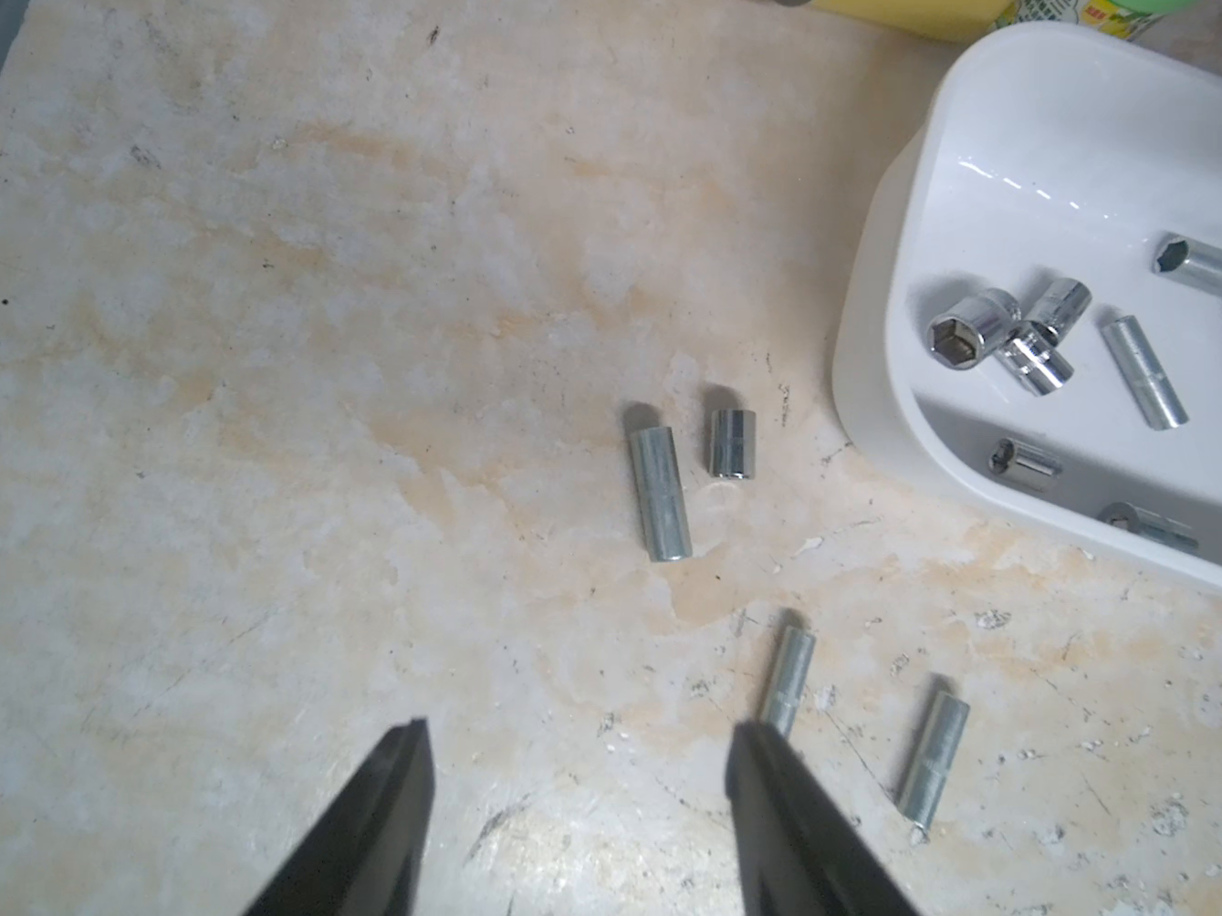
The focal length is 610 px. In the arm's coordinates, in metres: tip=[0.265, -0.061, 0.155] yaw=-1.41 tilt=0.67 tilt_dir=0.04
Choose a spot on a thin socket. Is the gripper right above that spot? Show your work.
Thin socket: pixel (1133, 353)
Spot straight below the gripper: (560, 625)
Offset right in the picture ≈ 0.244 m
Offset up in the picture ≈ 0.103 m
Picture right, in the arm's axes = (cos(yaw), sin(yaw)) = (cos(-1.41), sin(-1.41)) = (0.160, -0.987)
Picture up, in the arm's axes = (-sin(yaw), cos(yaw)) = (0.987, 0.160)
Move = offset right × picture right + offset up × picture up = 0.244 × (0.160, -0.987) + 0.103 × (0.987, 0.160) = (0.141, -0.224) m
New position = tip + move = (0.265, -0.061) + (0.141, -0.224) = (0.406, -0.285) m
Length of the move = √(0.141² + (-0.224)²) = 0.265 m
Lined up (within 0.02 m)? 0.265 ≥ 0.02, so no
